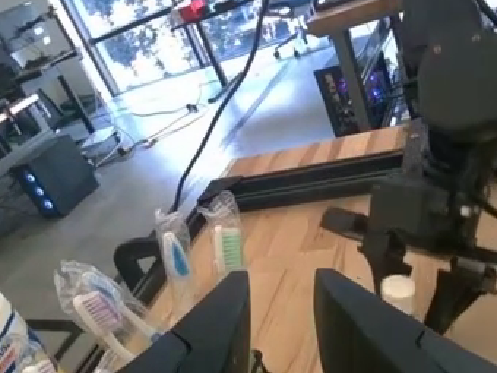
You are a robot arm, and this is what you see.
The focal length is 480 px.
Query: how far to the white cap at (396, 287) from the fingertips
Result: Roughly 0.274 meters.
